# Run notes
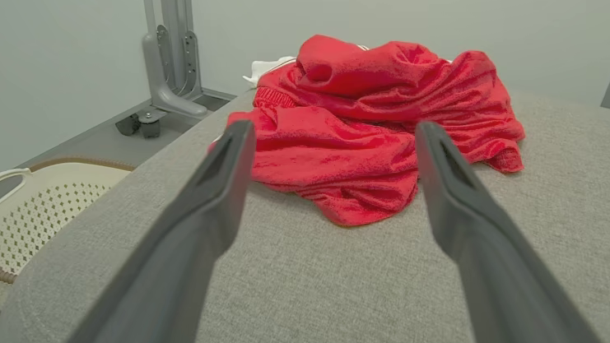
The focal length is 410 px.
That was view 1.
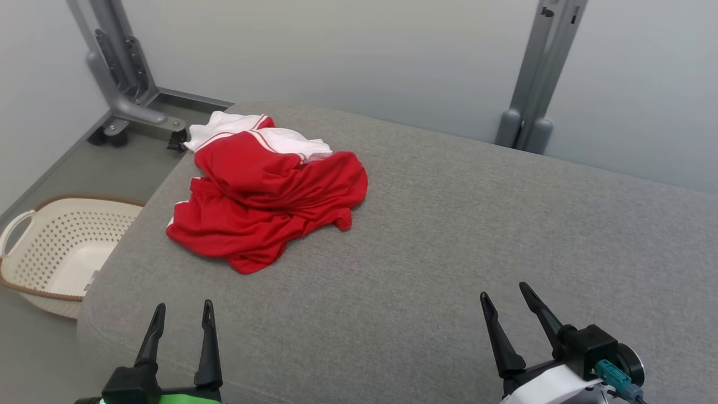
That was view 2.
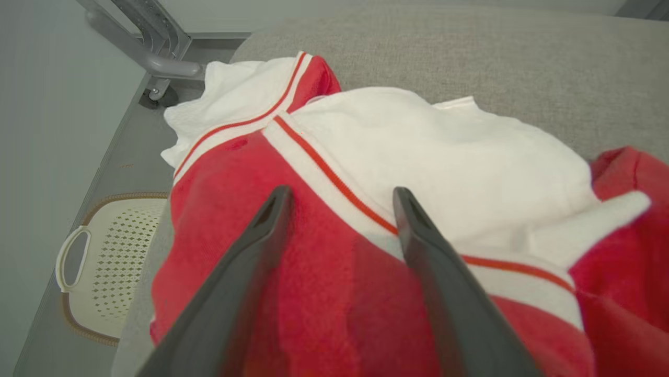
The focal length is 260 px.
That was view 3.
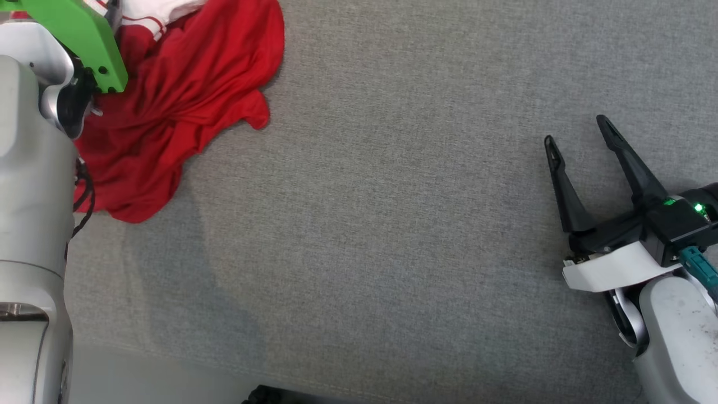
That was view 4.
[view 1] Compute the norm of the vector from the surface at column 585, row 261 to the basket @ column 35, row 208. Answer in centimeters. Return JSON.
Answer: {"value_cm": 78.3}
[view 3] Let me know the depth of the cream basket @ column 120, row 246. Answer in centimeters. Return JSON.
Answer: {"value_cm": 51.5}
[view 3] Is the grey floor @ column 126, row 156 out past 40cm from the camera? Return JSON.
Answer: {"value": true}
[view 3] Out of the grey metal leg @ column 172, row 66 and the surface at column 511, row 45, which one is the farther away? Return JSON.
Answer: {"value": "grey metal leg @ column 172, row 66"}
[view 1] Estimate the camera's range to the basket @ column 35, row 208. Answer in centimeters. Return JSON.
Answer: {"value_cm": 71.1}
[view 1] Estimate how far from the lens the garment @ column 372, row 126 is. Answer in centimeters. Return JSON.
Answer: {"value_cm": 33.4}
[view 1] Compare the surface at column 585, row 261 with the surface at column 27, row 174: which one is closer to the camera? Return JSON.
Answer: {"value": "surface at column 585, row 261"}
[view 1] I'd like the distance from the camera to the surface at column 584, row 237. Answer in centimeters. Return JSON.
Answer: {"value_cm": 28.8}
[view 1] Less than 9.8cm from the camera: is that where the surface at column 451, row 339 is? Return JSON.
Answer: {"value": false}
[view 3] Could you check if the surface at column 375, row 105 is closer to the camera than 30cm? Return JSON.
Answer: {"value": true}
